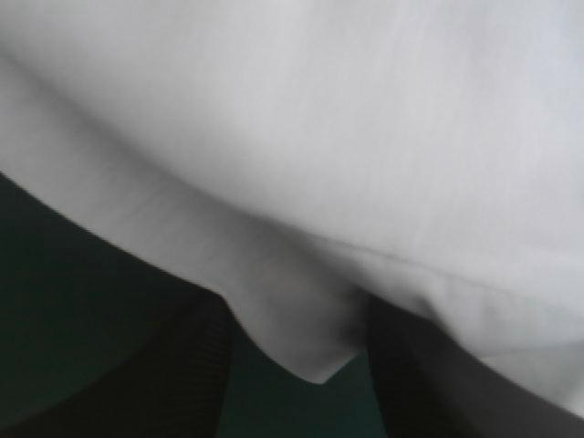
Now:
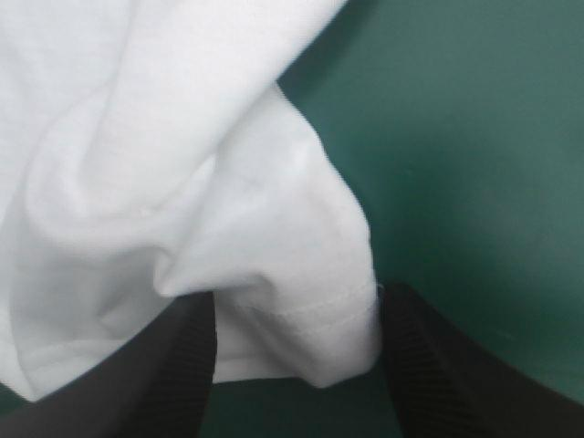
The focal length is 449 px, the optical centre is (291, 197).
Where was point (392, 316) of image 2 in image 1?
on the gripper
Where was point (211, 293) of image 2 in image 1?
on the gripper
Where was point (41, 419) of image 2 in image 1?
on the gripper
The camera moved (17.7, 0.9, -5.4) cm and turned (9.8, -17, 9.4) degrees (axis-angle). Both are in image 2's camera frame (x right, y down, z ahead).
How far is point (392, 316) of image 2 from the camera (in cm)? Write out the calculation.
In image 1: it moves with the camera, so can't triangulate
Depth by eye ≈ 10.9 cm
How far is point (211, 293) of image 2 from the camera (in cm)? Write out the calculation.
In image 1: it moves with the camera, so can't triangulate
Depth by eye ≈ 11.4 cm
